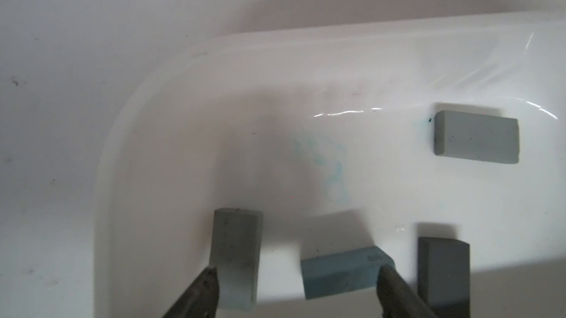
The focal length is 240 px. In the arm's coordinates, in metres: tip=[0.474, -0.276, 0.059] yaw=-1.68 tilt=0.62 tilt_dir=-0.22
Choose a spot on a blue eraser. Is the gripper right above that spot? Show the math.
Blue eraser: at (343, 275)
Going straight down, the gripper lands at: (290, 249)
Offset right in the image ≈ 0.025 m
Offset up in the image ≈ -0.007 m
Image right, in the arm's axes = (cos(yaw), sin(yaw)) = (cos(-1.68), sin(-1.68)) = (-0.109, -0.994)
Image up, in the arm's axes = (-sin(yaw), cos(yaw)) = (0.994, -0.109)
Move = offset right × image right + offset up × image up = 0.025 × (-0.109, -0.994) + (-0.007) × (0.994, -0.109) = (-0.010, -0.024) m
New position = tip + move = (0.474, -0.276) + (-0.010, -0.024) = (0.464, -0.300) m
Distance to move = √((-0.010)² + (-0.024)²) = 0.026 m
Lined up (within 0.02 m)? 0.026 ≥ 0.02, so no
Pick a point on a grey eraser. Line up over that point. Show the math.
Grey eraser: at (236, 257)
Going straight down, the gripper lands at: (290, 249)
Offset right in the image ≈ -0.027 m
Offset up in the image ≈ 0.000 m
Image right, in the arm's axes = (cos(yaw), sin(yaw)) = (cos(-1.68), sin(-1.68)) = (-0.109, -0.994)
Image up, in the arm's axes = (-sin(yaw), cos(yaw)) = (0.994, -0.109)
Move = offset right × image right + offset up × image up = -0.027 × (-0.109, -0.994) + 0.000 × (0.994, -0.109) = (0.003, 0.027) m
New position = tip + move = (0.474, -0.276) + (0.003, 0.027) = (0.477, -0.249) m
Distance to move = √(0.003² + 0.027²) = 0.027 m
Lined up before the move (within 0.02 m)? 0.027 ≥ 0.02, so no
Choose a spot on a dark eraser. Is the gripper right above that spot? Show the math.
Dark eraser: at (443, 284)
Going straight down, the gripper lands at: (290, 249)
Offset right in the image ≈ 0.079 m
Offset up in the image ≈ -0.015 m
Image right, in the arm's axes = (cos(yaw), sin(yaw)) = (cos(-1.68), sin(-1.68)) = (-0.109, -0.994)
Image up, in the arm's axes = (-sin(yaw), cos(yaw)) = (0.994, -0.109)
Move = offset right × image right + offset up × image up = 0.079 × (-0.109, -0.994) + (-0.015) × (0.994, -0.109) = (-0.024, -0.077) m
New position = tip + move = (0.474, -0.276) + (-0.024, -0.077) = (0.450, -0.353) m
Distance to move = √((-0.024)² + (-0.077)²) = 0.081 m
Lined up (within 0.02 m)? 0.081 ≥ 0.02, so no
